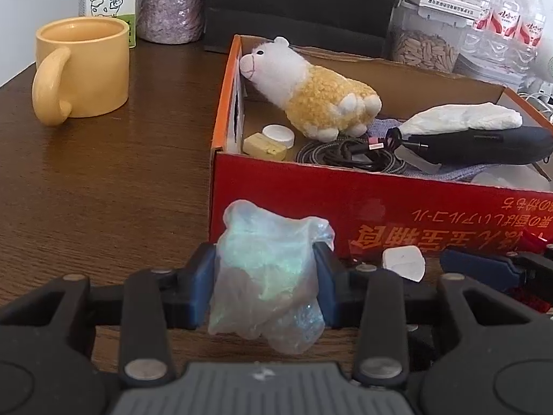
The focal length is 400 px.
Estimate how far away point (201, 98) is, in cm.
42.1
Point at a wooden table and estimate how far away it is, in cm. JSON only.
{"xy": [26, 198], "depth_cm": 24.8}
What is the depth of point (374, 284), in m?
0.09
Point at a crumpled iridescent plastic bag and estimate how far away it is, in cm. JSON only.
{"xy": [267, 273], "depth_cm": 12.6}
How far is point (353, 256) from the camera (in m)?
0.24
